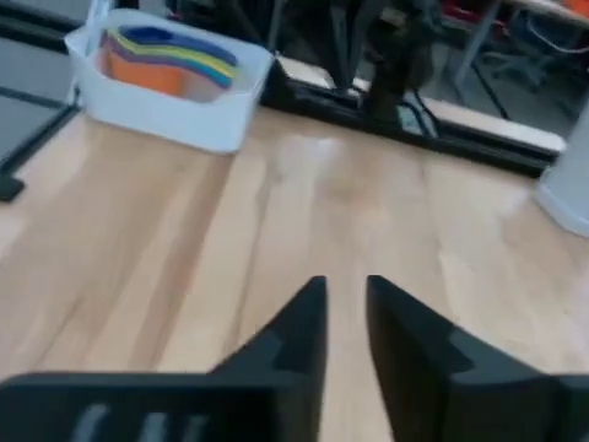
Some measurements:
Query: Grasp planning: width of the white basket at (204, 124)? In inches, please. Use a full sentence.
Result: The true width of the white basket at (204, 124) is 7.4 in.
